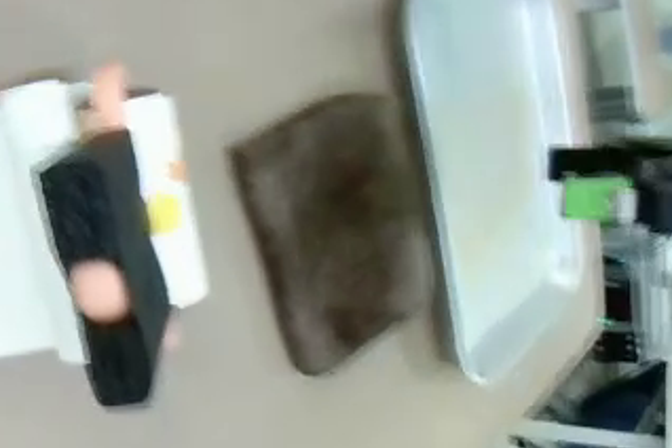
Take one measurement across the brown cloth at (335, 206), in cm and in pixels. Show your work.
Actual size ~ 16.6 cm
Opposite edges: (308, 109), (373, 336)
Size in pixels = sqrt((373 - 308)**2 + (336 - 109)**2) = 236 px
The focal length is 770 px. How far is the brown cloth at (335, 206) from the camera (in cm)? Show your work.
Depth = focal length * actual size / size in pixels = 770 * 16.6 / 236 = 54.2 cm
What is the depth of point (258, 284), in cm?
48.6
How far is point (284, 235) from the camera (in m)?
0.48
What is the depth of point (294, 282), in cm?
48.9
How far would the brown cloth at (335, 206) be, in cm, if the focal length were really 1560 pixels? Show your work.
Depth = focal length * actual size / size in pixels = 1560 * 16.6 / 236 = 109.7 cm
